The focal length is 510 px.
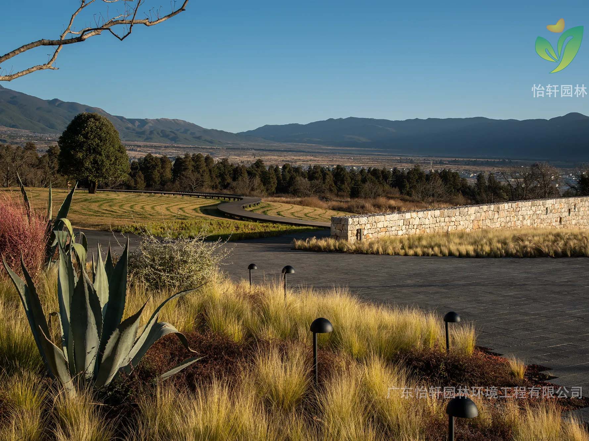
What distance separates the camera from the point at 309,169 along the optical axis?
56299 millimetres

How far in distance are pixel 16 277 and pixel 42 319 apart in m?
0.42

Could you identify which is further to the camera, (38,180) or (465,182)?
(465,182)

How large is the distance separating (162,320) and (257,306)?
131 centimetres

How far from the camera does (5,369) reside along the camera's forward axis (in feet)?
14.2

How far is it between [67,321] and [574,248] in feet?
47.0

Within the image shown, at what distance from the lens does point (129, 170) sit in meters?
35.4

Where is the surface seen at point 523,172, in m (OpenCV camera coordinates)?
(19.82, -4.15, 44.25)

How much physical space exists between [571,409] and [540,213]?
23.0m

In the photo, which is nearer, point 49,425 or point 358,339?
point 49,425

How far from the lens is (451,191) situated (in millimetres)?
53504

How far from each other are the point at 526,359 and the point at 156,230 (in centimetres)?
1688

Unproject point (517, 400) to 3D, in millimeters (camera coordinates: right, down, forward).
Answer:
(1834, 1479, 4198)

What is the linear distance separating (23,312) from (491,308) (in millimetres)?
6269

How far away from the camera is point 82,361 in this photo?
3839mm

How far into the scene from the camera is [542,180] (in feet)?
137

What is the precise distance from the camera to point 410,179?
5504cm

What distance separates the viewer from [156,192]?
4098cm

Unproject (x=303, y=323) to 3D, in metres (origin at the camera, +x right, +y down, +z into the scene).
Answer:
(0.10, 1.19, 5.89)

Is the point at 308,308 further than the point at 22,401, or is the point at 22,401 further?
the point at 308,308

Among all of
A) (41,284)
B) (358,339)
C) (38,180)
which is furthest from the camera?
(38,180)

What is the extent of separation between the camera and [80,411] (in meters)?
3.36

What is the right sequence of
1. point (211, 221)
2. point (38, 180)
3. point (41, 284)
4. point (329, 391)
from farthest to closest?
1. point (38, 180)
2. point (211, 221)
3. point (41, 284)
4. point (329, 391)
